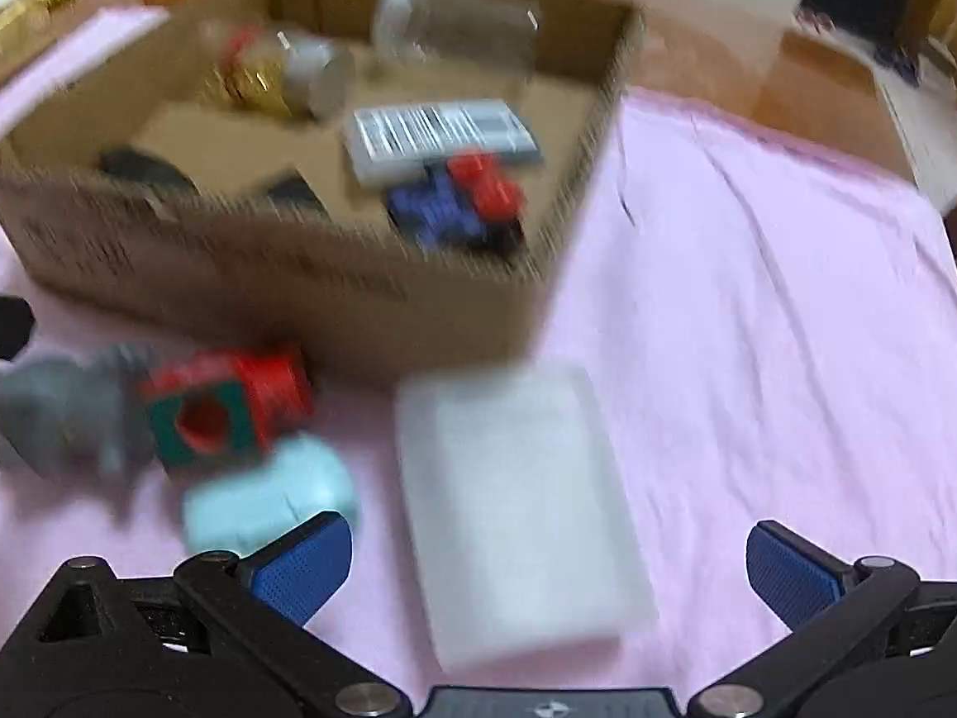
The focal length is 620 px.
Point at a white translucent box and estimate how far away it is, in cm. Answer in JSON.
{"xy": [519, 507], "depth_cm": 16.6}
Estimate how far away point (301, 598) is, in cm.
10.6
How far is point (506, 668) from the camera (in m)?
0.175
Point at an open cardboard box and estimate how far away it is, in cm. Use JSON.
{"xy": [259, 292], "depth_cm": 18.3}
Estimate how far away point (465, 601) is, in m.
0.154
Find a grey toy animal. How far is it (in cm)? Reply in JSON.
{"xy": [52, 412], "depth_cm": 15.1}
